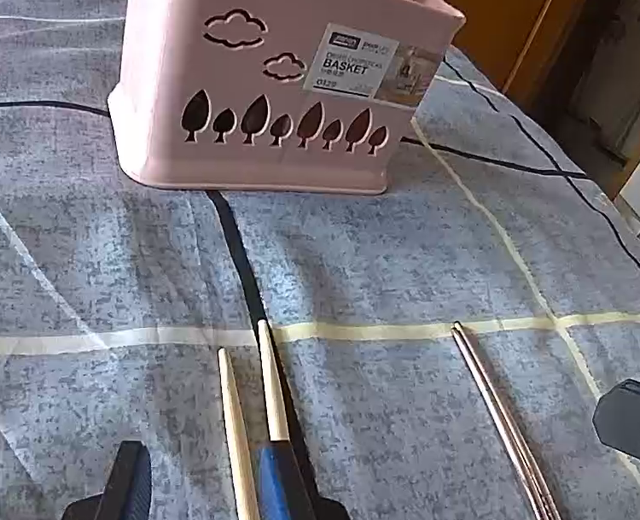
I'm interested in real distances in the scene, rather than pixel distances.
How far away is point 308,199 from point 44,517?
0.614 feet

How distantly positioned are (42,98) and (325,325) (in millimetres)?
195

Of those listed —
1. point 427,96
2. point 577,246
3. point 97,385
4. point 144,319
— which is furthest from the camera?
point 427,96

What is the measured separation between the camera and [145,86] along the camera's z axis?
0.211m

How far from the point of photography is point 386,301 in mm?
227

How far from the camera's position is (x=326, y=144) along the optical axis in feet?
0.866

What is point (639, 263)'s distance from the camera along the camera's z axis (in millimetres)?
375

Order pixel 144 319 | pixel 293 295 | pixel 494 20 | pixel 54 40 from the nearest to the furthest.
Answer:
pixel 144 319
pixel 293 295
pixel 54 40
pixel 494 20

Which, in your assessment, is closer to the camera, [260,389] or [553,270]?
[260,389]

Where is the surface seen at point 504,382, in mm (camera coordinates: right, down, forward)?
(83, 51, 218)

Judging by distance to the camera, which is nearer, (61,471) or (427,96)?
(61,471)

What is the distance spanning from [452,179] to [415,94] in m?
0.093

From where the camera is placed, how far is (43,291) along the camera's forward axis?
0.164m

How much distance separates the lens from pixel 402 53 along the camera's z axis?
0.234 m

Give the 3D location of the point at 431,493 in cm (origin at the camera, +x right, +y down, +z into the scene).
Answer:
(4.2, 7.9, 16.7)

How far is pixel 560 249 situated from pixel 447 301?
134 mm

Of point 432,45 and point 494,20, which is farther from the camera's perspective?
point 494,20

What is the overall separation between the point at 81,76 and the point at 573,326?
0.317m

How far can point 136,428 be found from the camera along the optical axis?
0.469ft

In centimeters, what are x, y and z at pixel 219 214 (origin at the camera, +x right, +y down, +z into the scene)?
(-4.3, -2.0, 22.6)

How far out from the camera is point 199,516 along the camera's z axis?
0.132m

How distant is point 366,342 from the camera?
205mm
